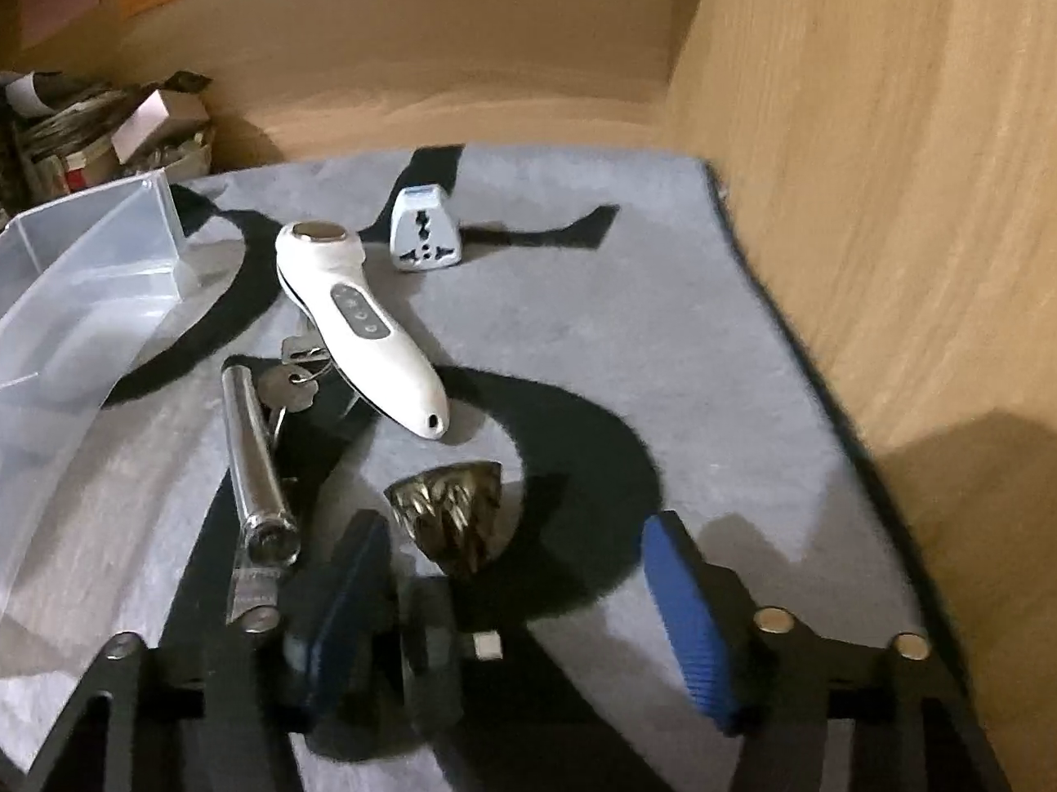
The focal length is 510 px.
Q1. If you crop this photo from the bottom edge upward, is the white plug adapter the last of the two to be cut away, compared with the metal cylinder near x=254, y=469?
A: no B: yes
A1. B

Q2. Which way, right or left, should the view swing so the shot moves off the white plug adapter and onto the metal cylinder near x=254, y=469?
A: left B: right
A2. A

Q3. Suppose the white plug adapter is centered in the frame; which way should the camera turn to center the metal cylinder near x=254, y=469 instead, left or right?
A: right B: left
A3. B

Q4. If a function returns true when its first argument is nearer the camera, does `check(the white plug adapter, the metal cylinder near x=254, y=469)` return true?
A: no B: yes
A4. A

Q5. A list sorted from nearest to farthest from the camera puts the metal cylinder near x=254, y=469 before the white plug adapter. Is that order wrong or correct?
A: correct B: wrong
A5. A

